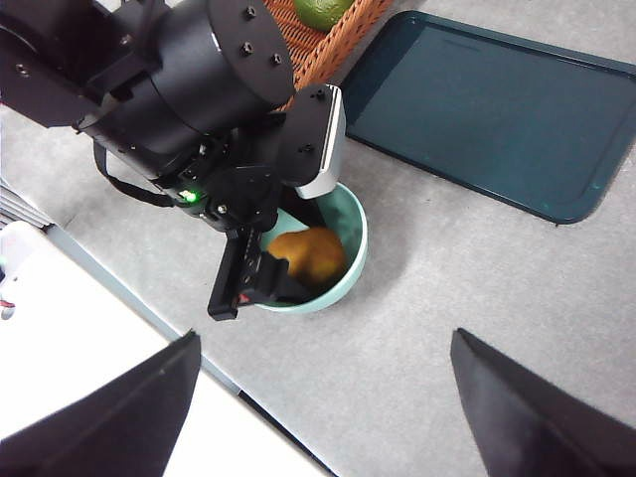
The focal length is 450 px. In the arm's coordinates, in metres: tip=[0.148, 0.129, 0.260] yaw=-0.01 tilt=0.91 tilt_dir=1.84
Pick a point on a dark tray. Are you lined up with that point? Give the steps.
Dark tray: at (497, 110)
Where the gripper would land if it went straight down: (431, 428)
Offset right in the image ≈ 0.086 m
Offset up in the image ≈ 0.265 m
Image right, in the arm's axes = (cos(yaw), sin(yaw)) = (cos(-0.01), sin(-0.01)) = (1.000, -0.010)
Image up, in the arm's axes = (-sin(yaw), cos(yaw)) = (0.010, 1.000)
Move = offset right × image right + offset up × image up = 0.086 × (1.000, -0.010) + 0.265 × (0.010, 1.000) = (0.089, 0.264) m
Target = tip + move = (0.148, 0.129) + (0.089, 0.264) = (0.237, 0.393) m
Length of the move = √(0.089² + 0.264²) = 0.279 m
Lined up (within 0.02 m)? 0.279 ≥ 0.02, so no
